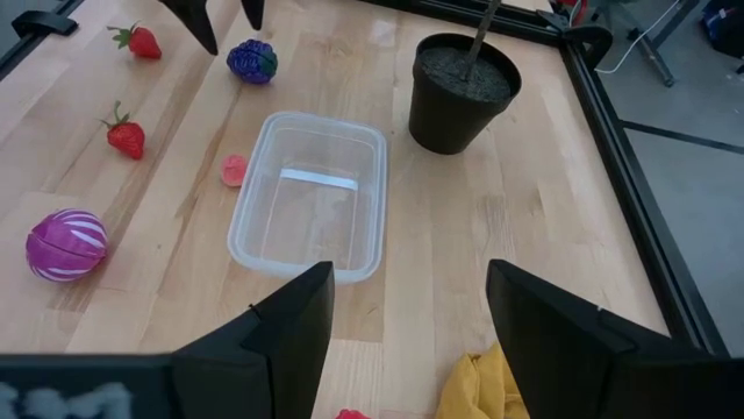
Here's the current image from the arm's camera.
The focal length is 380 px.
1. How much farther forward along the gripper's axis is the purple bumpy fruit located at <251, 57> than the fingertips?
37.0 cm
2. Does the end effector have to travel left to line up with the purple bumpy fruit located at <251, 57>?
yes
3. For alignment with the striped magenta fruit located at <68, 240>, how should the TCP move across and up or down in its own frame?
left: 23.3 cm; down: 5.9 cm
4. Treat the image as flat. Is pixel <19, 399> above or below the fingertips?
below
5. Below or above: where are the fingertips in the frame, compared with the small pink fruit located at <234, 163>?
below
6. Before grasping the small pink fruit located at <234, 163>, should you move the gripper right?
no
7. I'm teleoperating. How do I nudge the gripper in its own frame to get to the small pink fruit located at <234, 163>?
left: 14.8 cm; down: 3.1 cm; forward: 26.8 cm
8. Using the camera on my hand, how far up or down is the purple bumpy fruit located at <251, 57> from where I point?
up: 7.0 cm
